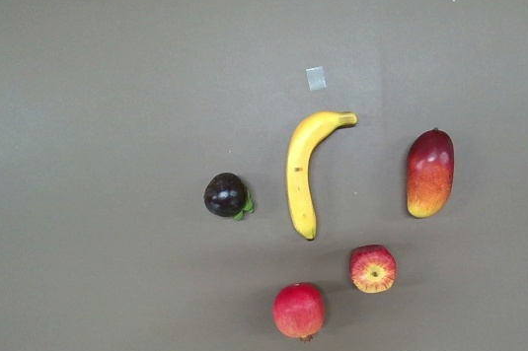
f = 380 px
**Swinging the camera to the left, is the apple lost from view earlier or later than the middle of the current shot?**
earlier

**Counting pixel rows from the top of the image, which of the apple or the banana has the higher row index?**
the apple

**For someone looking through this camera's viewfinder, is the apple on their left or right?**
right

